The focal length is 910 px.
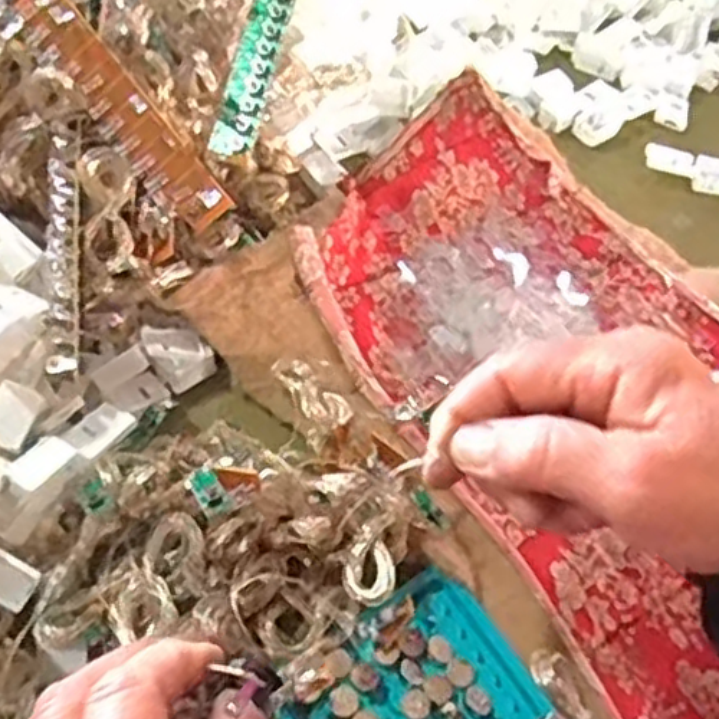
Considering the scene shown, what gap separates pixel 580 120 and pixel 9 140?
1.062 feet

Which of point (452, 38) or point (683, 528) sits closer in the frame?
point (683, 528)

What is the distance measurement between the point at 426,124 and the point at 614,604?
0.27 metres

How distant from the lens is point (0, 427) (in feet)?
1.13

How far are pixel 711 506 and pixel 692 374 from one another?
0.04 m

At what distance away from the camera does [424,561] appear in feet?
1.26

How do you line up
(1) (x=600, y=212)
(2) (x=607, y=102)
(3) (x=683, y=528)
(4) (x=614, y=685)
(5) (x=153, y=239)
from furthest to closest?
(2) (x=607, y=102), (1) (x=600, y=212), (5) (x=153, y=239), (4) (x=614, y=685), (3) (x=683, y=528)

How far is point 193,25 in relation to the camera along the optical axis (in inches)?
18.11

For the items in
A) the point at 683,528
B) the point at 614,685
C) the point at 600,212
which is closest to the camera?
the point at 683,528

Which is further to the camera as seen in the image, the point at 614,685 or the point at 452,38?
the point at 452,38

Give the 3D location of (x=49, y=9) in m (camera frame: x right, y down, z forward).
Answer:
(-0.134, -0.152, 0.391)

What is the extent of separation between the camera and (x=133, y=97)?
0.39 metres

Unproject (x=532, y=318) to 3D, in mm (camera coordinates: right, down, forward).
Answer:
(85, -20, 452)

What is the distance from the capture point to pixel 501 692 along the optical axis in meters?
0.37

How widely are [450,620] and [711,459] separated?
152mm

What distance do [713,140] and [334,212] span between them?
0.786ft

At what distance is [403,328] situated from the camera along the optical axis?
1.473 feet

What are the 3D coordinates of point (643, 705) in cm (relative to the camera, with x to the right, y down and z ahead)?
(11.3, 13.8, 36.8)

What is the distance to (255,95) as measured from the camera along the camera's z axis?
0.43 meters

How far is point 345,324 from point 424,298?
0.05m

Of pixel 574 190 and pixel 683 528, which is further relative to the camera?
pixel 574 190

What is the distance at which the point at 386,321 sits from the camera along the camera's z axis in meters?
0.45

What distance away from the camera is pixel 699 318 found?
0.46 metres
